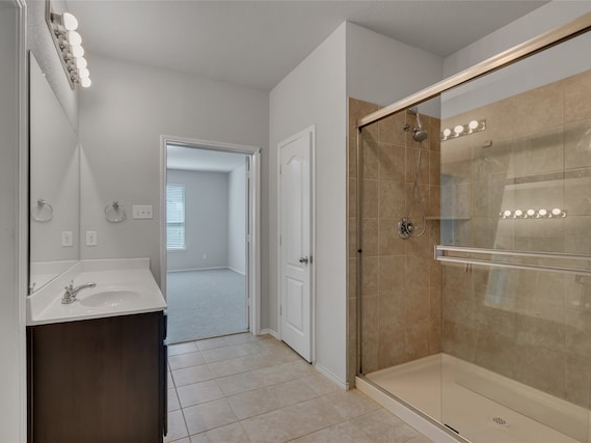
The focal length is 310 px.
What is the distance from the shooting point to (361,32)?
2356 millimetres

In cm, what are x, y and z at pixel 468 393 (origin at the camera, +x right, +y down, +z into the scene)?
(113, 113, 207)

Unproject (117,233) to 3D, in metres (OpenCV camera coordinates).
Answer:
(-1.54, 0.11, 2.63)

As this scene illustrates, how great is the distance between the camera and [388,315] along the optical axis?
8.12 feet

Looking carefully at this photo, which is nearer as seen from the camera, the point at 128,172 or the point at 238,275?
the point at 128,172

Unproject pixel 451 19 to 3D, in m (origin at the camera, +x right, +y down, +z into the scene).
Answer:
(1.13, -1.47, 2.30)

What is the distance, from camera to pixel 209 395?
2120 mm

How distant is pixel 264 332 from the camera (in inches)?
129

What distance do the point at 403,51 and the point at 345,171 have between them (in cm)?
120

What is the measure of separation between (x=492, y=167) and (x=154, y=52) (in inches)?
110

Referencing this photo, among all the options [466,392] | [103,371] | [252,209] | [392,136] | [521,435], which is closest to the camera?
[103,371]

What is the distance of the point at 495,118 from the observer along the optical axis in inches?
89.4

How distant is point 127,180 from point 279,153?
144cm

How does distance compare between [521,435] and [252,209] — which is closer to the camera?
[521,435]

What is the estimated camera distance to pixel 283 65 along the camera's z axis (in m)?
2.85

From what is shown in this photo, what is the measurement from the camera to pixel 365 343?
2.36 meters

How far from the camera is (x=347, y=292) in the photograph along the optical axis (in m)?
2.28

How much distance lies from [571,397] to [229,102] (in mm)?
3452

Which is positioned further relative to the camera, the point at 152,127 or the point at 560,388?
the point at 152,127

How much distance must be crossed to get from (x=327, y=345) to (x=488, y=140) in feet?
6.32

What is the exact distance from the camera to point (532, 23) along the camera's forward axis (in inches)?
88.6

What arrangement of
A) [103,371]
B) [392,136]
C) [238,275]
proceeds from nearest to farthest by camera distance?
1. [103,371]
2. [392,136]
3. [238,275]

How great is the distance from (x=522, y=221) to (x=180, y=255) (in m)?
6.82
